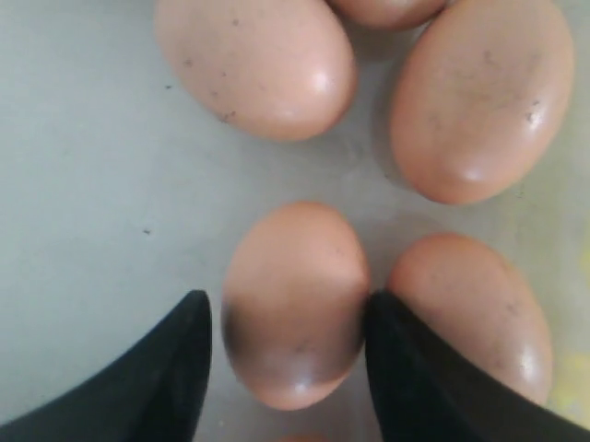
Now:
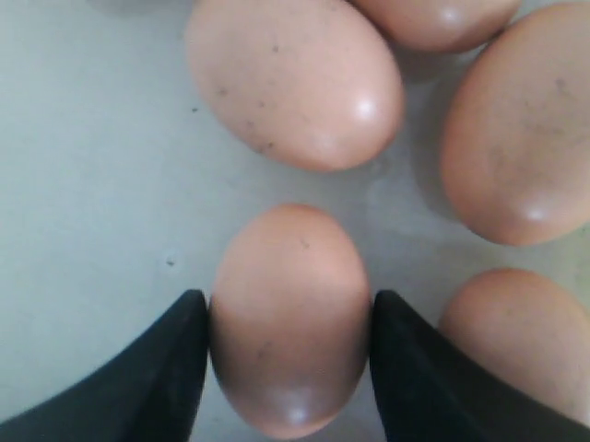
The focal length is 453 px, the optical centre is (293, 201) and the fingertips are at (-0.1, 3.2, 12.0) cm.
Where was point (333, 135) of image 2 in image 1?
[291, 105]
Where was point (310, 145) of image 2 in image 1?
[269, 114]
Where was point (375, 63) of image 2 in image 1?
[328, 38]
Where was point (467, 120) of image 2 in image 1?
[411, 90]
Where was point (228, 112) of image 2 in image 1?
[194, 84]
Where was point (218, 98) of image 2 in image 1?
[184, 68]
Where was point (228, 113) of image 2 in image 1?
[194, 84]
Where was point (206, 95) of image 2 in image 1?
[174, 67]
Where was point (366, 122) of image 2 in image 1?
[321, 92]
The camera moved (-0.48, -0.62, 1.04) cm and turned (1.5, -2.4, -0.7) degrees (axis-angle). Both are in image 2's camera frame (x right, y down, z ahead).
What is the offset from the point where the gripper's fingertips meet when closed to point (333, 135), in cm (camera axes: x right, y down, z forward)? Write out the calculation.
Same point in image 1: (291, 105)
Lens distortion: small
Corrected for the turn = (291, 105) rotated by (-1.5, 2.4, 0.7) degrees = (311, 117)
Parallax in x = 311 - 333 = -22 px
Pixels from centre = 311 - 293 = 18 px
Depth = (focal length * move right - pixels from centre * move ahead) / parallax = (453 * (-0.48) - 18 * 1.04) / (-22) = (-217.44 - 18.72) / (-22) = -236.16 / (-22) = 10.7 cm
Right of the camera = (x - centre x) * depth / focal length = (333 - 293) * 10.7 / 453 = 0.9 cm
Down from the camera = (y - centre y) * depth / focal length = (135 - 201) * 10.7 / 453 = -1.6 cm
Offset = (right, down, depth) - fingertips = (0.9, -1.6, 10.7) - (-0.1, 3.2, 12.0) = (1.0, -4.8, -1.3) cm
Would closing now pinch that exact spot? no
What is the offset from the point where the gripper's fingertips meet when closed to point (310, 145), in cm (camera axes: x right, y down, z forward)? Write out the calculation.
Same point in image 1: (269, 114)
Lens distortion: small
Corrected for the turn = (269, 114) rotated by (-1.5, 2.4, 0.7) degrees = (289, 126)
Parallax in x = 289 - 310 = -21 px
Pixels from centre = 289 - 293 = -4 px
Depth = (focal length * move right - pixels from centre * move ahead) / parallax = (453 * (-0.48) - (-4) * 1.04) / (-21) = (-217.44 - (-4.16)) / (-21) = -213.28 / (-21) = 10.2 cm
Right of the camera = (x - centre x) * depth / focal length = (310 - 293) * 10.2 / 453 = 0.4 cm
Down from the camera = (y - centre y) * depth / focal length = (145 - 201) * 10.2 / 453 = -1.3 cm
Offset = (right, down, depth) - fingertips = (0.4, -1.3, 10.2) - (-0.1, 3.2, 12.0) = (0.5, -4.5, -1.8) cm
Would closing now pinch that exact spot? no
